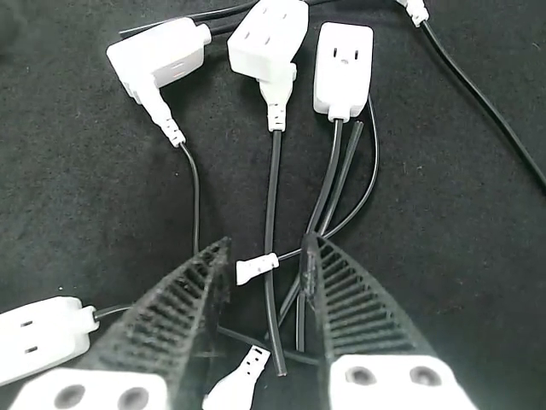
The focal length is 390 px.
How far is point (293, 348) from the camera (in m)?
0.20
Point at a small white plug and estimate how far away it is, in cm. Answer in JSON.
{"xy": [252, 268], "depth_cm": 19.0}
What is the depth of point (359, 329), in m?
0.09
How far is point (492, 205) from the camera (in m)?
0.22
